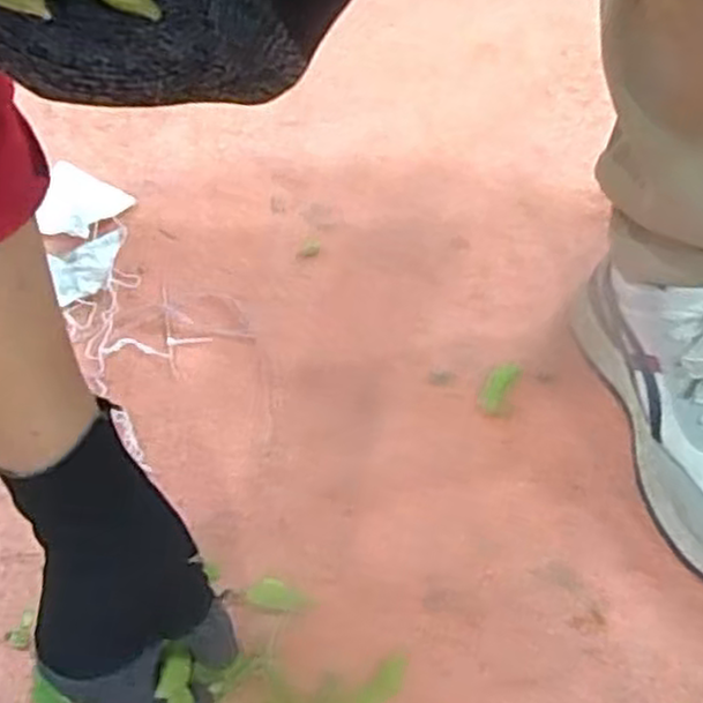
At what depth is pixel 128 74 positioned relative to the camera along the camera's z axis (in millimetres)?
168

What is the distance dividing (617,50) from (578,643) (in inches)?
12.02

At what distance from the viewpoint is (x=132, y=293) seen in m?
0.651

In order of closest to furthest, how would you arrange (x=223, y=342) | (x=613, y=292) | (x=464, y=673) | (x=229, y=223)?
1. (x=464, y=673)
2. (x=613, y=292)
3. (x=223, y=342)
4. (x=229, y=223)

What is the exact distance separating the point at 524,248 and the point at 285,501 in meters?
0.294

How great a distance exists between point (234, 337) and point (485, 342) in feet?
0.592

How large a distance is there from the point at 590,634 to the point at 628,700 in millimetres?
37

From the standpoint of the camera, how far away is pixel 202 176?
757 mm

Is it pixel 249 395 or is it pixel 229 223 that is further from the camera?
pixel 229 223

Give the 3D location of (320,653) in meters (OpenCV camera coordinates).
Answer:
(-0.017, 0.165, 0.457)

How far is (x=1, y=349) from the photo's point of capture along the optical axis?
0.304 m

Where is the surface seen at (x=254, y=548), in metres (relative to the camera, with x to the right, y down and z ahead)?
(-0.058, 0.117, 0.499)

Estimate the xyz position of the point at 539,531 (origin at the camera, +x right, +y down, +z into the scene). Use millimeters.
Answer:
(111, 107, 502)

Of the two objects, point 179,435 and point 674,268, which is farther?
point 179,435

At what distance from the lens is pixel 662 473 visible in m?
0.490

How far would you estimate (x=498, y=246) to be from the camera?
0.676m

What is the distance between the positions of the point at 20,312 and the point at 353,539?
10.38 inches

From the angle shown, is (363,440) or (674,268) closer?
(674,268)

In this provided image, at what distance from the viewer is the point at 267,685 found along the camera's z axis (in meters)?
0.444

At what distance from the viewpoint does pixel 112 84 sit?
168 millimetres

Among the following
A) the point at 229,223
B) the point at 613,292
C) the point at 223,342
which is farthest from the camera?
the point at 229,223

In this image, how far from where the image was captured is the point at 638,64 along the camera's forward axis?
39.8 cm

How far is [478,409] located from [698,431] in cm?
14.4
